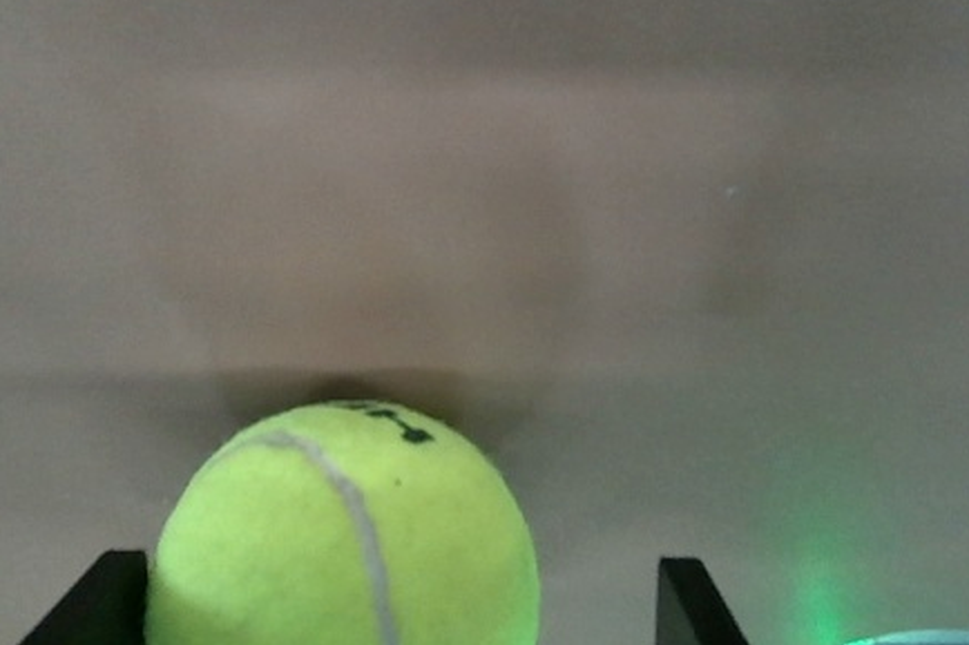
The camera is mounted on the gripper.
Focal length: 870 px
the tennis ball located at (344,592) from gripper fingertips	4.0 centimetres
